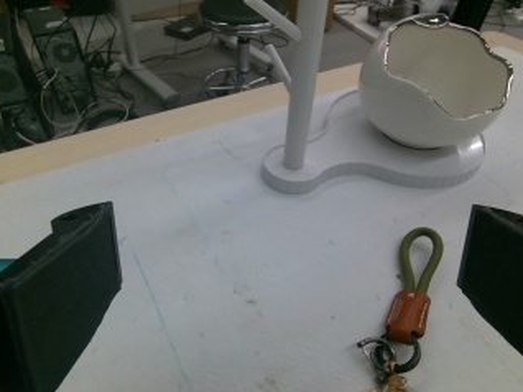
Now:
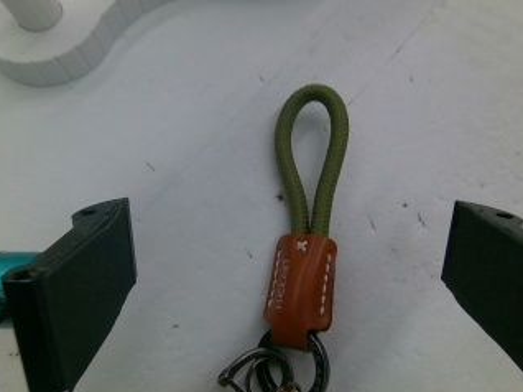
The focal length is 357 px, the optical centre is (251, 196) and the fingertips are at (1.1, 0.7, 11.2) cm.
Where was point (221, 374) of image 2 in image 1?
[358, 343]
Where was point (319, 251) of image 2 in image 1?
[421, 299]
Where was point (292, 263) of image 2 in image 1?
[405, 302]
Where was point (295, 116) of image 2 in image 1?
[413, 240]
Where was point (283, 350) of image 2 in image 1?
[392, 347]
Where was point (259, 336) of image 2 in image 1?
[380, 334]
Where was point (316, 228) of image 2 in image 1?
[419, 290]
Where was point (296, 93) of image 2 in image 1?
[416, 229]
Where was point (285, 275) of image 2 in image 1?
[400, 307]
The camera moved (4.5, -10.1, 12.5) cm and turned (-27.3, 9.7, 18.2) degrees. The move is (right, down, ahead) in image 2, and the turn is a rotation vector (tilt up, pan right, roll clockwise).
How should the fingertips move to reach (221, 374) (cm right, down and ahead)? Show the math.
Match in image 1: (358, 343)
Lens distortion: small
With the camera's turn undone = (358, 343) rotated by (27.3, -9.7, -18.2) degrees = (301, 138)
Shift in y = 138 - 374 = -236 px
Pixels from centre = 138 - 196 = -58 px
Depth = (focal length * move down - pixels from centre * move ahead) / shift = (357 * (-10.1) - (-58) * 12.5) / (-236) = (-3605.7 - (-725)) / (-236) = -2880.7 / (-236) = 12.2 cm
Right of the camera = (x - centre x) * depth / focal length = (221 - 251) * 12.2 / 357 = -1.0 cm
Down from the camera = (y - centre y) * depth / focal length = (374 - 196) * 12.2 / 357 = 6.1 cm
From the fingertips = (right, down, depth) - fingertips = (-1.0, 6.1, 12.2) - (1.1, 0.7, 11.2) = (-2.1, 5.4, 1.0) cm
Between the fingers? no
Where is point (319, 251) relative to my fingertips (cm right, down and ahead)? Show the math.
Match in image 1: (421, 299)
Lens distortion: small
With the camera's turn undone = (421, 299) rotated by (27.3, -9.7, -18.2) degrees = (349, 80)
Shift in y = 80 - 251 = -171 px
Pixels from centre = 80 - 196 = -116 px
Depth = (focal length * move down - pixels from centre * move ahead) / shift = (357 * (-10.1) - (-116) * 12.5) / (-171) = (-3605.7 - (-1450)) / (-171) = -2155.7 / (-171) = 12.6 cm
Right of the camera = (x - centre x) * depth / focal length = (319 - 251) * 12.6 / 357 = 2.4 cm
Down from the camera = (y - centre y) * depth / focal length = (251 - 196) * 12.6 / 357 = 1.9 cm
From the fingertips = (right, down, depth) - fingertips = (2.4, 1.9, 12.6) - (1.1, 0.7, 11.2) = (1.3, 1.2, 1.4) cm
Between the fingers? maybe
